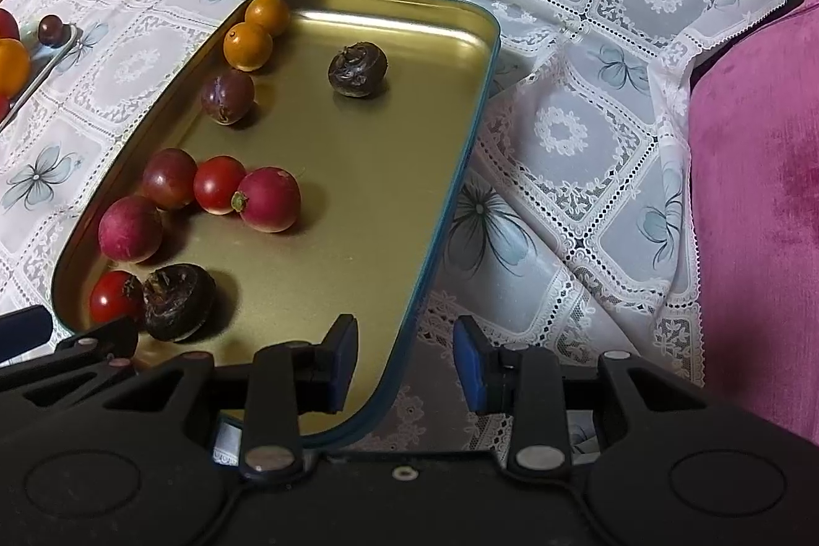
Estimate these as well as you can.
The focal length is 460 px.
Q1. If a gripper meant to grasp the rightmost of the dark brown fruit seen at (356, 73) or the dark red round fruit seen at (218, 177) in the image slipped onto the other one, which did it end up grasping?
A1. the dark red round fruit

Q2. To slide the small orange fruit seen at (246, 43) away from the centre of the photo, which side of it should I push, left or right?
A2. right

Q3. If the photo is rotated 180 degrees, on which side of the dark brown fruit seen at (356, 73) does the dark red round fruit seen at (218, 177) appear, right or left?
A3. right

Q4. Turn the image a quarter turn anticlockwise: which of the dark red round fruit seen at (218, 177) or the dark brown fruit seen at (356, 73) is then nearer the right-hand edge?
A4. the dark red round fruit

